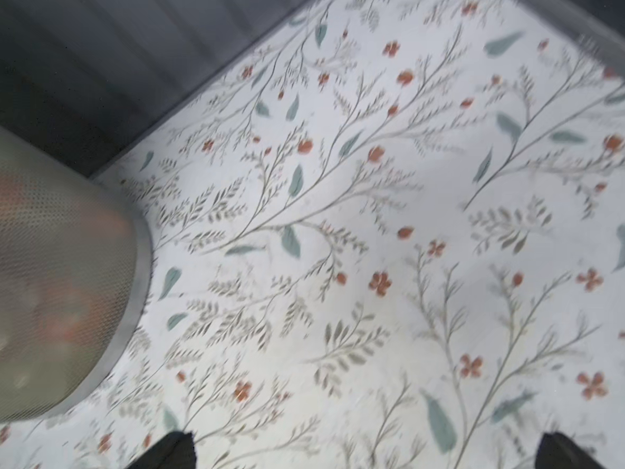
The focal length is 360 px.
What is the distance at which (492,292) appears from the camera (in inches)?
8.14

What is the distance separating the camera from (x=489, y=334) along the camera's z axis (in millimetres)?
199

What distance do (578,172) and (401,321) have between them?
14.7 cm

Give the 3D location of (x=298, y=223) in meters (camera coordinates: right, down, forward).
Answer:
(-0.009, -0.008, 0.307)

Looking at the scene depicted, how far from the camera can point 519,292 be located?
199 millimetres

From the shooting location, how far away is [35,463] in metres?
0.35

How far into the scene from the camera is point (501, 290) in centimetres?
20.4

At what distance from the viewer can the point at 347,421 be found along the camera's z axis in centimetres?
22.3

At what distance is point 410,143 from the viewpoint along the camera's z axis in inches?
11.06

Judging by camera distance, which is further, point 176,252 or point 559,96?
point 176,252

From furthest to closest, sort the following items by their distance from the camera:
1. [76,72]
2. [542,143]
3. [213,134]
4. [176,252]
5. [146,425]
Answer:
[76,72] → [213,134] → [176,252] → [146,425] → [542,143]

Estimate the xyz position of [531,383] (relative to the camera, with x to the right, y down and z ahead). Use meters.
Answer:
(0.122, 0.078, 0.179)

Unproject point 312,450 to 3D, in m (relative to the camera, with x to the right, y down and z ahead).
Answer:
(0.001, 0.132, 0.228)

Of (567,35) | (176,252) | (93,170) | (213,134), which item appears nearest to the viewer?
(567,35)

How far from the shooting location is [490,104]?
10.11 inches

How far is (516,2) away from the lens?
0.28 metres

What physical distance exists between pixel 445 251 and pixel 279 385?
0.486 feet

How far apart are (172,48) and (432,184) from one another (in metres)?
0.37

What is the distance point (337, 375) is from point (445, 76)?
239mm

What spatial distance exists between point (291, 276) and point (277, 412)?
94 millimetres

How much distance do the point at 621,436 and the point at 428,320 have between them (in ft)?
0.37

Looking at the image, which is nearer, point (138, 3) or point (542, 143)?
point (542, 143)

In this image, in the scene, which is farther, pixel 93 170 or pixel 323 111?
pixel 93 170
